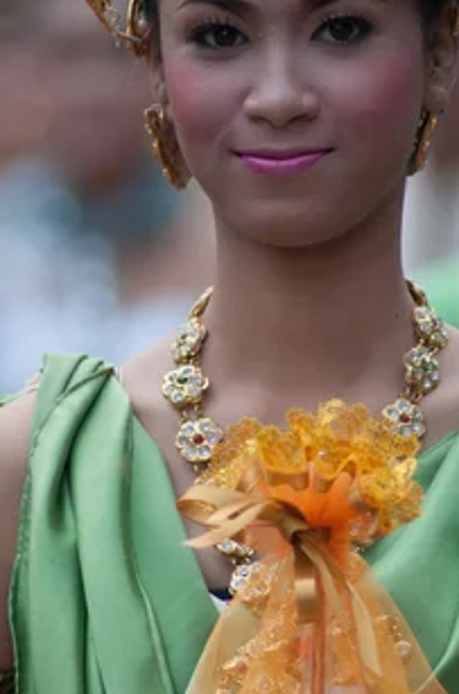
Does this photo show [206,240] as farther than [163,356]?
Yes

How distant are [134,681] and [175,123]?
24.5 inches

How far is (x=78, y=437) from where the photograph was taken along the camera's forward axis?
617 cm

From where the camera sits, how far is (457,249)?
14.5 m

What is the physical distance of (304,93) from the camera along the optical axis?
5789 millimetres

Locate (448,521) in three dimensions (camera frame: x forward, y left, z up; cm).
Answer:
(593, -23, -18)

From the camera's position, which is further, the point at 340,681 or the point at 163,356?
the point at 163,356

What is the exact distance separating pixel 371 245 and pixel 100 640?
1.83 feet

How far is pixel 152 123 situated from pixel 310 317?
0.97 feet

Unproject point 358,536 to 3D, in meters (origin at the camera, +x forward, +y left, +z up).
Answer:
(5.26, -0.12, -0.17)

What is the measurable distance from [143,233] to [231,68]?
8.20m

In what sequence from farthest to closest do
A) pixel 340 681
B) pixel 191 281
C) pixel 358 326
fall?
pixel 191 281
pixel 358 326
pixel 340 681

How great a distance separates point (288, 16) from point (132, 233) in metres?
8.21

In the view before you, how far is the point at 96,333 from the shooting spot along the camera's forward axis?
44.6 ft

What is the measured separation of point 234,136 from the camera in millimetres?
5874

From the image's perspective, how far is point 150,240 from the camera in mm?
14099

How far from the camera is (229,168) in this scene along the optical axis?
5.92 m

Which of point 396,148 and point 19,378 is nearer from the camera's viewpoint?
point 396,148

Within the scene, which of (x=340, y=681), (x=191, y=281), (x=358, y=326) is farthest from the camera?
(x=191, y=281)

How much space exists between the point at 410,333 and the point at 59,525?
1.55 ft

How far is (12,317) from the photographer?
14448 mm

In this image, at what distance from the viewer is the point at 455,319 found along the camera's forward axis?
9.76m

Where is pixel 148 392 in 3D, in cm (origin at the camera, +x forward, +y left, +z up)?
(630, 9, -5)
